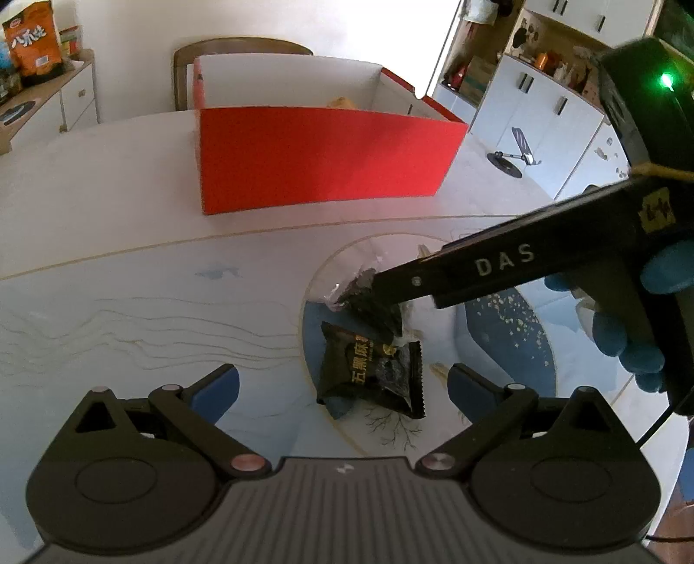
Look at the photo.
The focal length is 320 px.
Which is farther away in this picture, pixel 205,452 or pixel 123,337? Pixel 123,337.
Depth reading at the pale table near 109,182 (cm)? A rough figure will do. 28 cm.
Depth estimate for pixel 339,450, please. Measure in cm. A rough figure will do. 18 cm.
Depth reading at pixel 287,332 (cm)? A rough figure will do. 23 cm.
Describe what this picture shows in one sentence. A gripper's two fingers reach toward small black-wrapped packets on a pale patterned table, with a red and white box behind them and another black gripper arm marked "DAS" coming in from the right.
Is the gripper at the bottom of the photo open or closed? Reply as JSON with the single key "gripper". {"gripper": "open"}
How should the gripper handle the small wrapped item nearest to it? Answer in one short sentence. Grip it gently around the middle so the wrapper doesn't tear and the contents aren't crushed.
